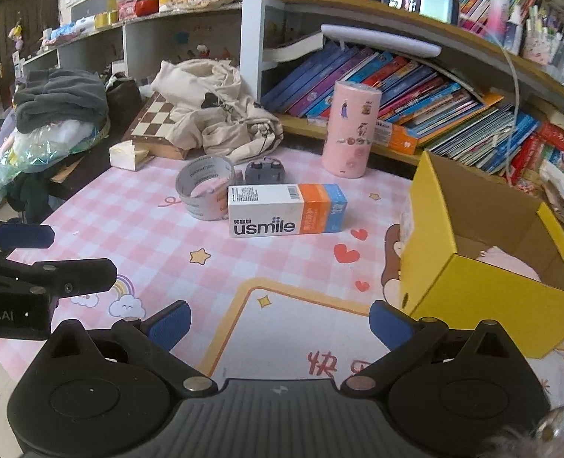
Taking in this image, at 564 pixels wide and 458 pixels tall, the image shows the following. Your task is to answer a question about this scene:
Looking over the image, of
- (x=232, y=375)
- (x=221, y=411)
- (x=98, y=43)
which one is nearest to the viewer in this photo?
(x=221, y=411)

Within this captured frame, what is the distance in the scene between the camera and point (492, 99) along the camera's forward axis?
0.418 m

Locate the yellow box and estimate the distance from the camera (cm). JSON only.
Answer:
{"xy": [486, 287], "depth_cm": 18.7}

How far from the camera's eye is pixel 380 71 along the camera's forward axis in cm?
48.7

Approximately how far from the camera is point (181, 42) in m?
0.740

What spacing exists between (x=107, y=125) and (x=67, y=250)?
0.331 meters

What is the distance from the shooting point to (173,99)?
446mm

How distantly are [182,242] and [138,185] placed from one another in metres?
0.175

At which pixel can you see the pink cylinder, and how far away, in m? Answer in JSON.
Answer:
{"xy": [351, 129], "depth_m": 0.428}

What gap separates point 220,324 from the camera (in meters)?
0.254

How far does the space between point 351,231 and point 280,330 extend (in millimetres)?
182

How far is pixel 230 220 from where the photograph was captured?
0.326 metres

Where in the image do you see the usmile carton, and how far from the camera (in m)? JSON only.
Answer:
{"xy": [286, 211], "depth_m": 0.331}

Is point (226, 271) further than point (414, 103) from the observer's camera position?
No

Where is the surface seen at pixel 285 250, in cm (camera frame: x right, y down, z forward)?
(0.4, 2.6, 33.7)

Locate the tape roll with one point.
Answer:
(206,186)

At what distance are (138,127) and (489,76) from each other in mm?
800

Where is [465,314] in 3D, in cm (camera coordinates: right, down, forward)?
(17.4, 8.0, 21.3)

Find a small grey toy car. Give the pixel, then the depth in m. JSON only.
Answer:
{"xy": [265, 170], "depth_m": 0.417}

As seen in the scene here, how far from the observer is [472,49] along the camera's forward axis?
38.0 centimetres

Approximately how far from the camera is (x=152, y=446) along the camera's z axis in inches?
1.35

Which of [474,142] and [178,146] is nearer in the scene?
[178,146]
